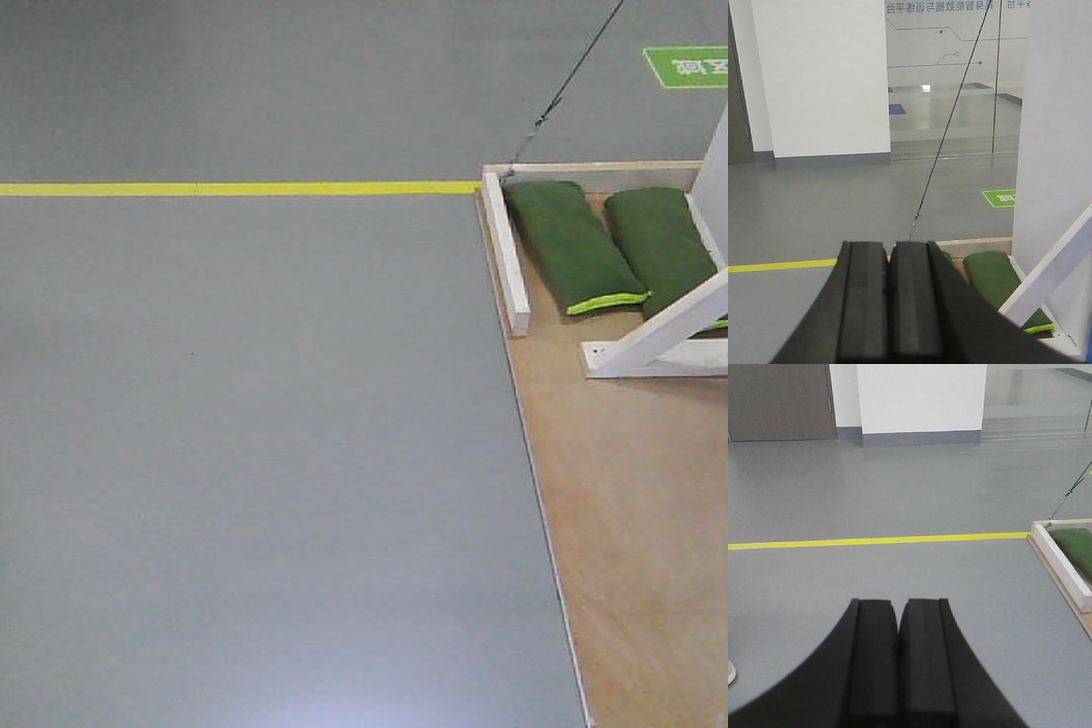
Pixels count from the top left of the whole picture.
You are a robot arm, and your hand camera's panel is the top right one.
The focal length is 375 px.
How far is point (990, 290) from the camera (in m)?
1.441
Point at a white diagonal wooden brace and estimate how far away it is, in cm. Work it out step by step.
Pixel: (1055, 266)
Opposite edges: (1049, 251), (1072, 271)
Size in the image = √((1072 − 1049)² + (271 − 251)²) = 30 px
True size ≈ 8.4 cm
Distance from the camera = focal length × true size / size in the image = 375 × 8.4 / 30 = 105.0 cm
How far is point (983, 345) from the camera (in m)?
0.073
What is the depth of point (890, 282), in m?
0.101
